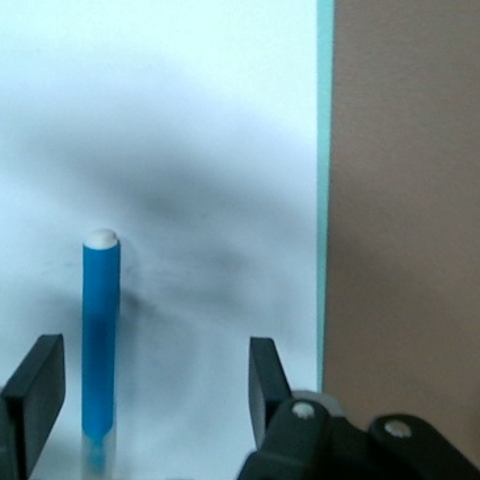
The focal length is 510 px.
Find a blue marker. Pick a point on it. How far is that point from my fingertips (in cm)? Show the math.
Where the fingertips would meet: at (159, 364), depth ≈ 16.4 cm
Blue marker: at (101, 249), depth ≈ 22.9 cm
Ahead = object depth - fingertip depth = 22.9 - 16.4 = 6.5 cm
Right of the fingertips ≈ -3.0 cm
Down from the fingertips ≈ -2.8 cm
Total distance = √(ahead² + right² + down²) = √(6.5² + (-3.0)² + (-2.8)²) = 7.7 cm
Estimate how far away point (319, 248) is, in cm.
23.9
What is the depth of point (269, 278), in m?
0.241
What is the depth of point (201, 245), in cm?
23.9
